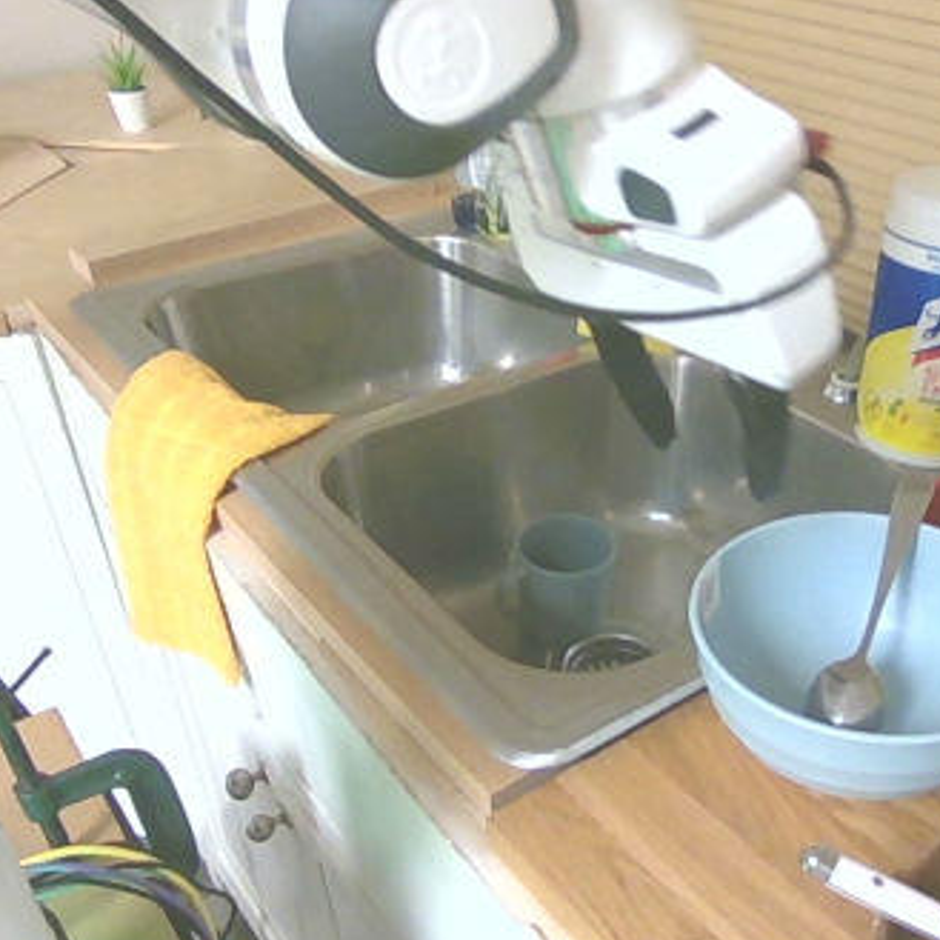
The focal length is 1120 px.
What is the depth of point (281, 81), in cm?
37.9
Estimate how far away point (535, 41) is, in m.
0.380
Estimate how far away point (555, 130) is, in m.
0.445
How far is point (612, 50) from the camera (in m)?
0.419
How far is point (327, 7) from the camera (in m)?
0.352
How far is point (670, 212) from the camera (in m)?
0.437
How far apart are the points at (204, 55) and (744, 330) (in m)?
0.237
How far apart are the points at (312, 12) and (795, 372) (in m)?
0.222
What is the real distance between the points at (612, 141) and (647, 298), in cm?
9.0
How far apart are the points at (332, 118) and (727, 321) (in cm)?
18.3
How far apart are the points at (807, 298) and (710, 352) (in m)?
0.066
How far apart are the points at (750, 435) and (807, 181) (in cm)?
13.2
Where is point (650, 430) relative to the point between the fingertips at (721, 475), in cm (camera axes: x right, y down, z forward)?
-3.8, -2.6, 0.9
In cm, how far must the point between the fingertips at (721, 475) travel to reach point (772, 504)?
5.0
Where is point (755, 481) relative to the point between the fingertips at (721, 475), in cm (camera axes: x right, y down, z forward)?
1.2, 0.7, -5.0
